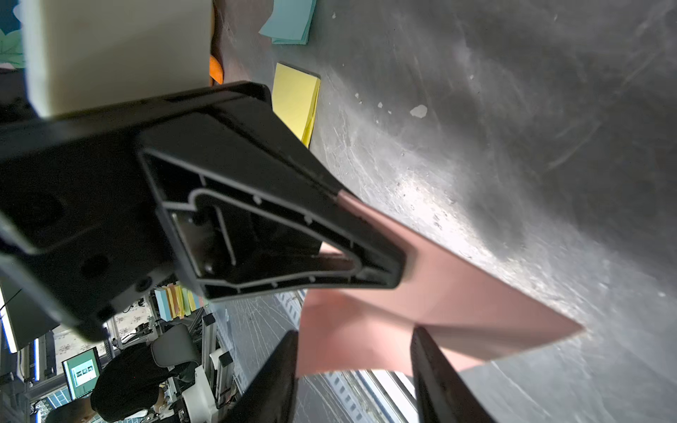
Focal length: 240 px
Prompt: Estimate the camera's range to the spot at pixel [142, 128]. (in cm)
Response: Around 6.5 cm.

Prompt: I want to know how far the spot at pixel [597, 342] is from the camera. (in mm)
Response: About 127 mm from the camera.

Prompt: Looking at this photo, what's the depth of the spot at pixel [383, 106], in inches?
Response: It's 7.5 in away.

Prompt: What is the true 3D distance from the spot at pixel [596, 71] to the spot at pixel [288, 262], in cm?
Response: roughly 16.1 cm

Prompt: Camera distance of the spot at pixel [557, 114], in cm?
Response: Maybe 12.2 cm.

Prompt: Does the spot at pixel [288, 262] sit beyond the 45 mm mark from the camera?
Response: yes

